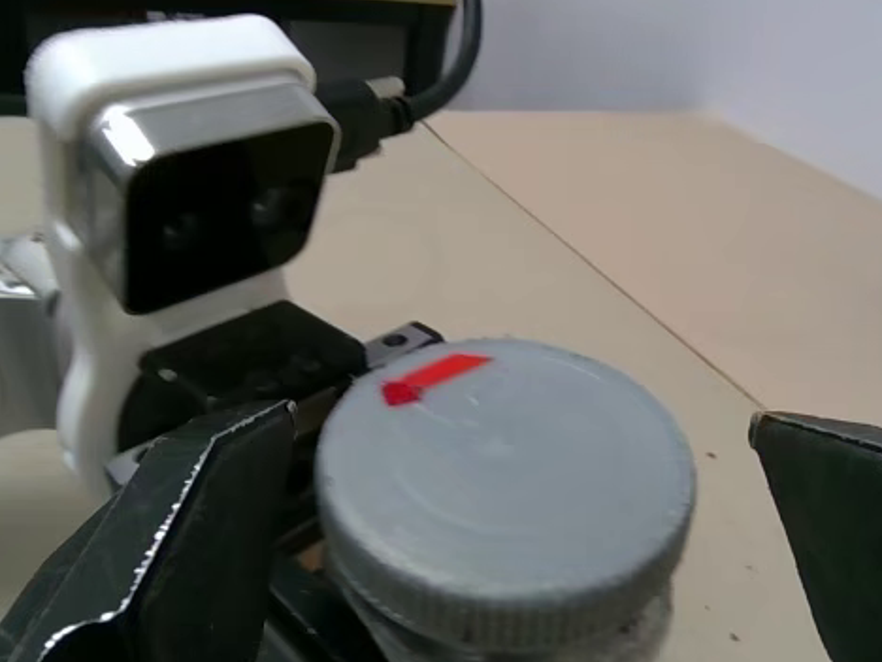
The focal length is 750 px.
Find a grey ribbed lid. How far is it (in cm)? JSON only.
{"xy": [506, 476], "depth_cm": 9.5}
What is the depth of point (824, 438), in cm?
8.5
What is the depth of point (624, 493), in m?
0.093
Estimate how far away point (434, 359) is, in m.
0.114
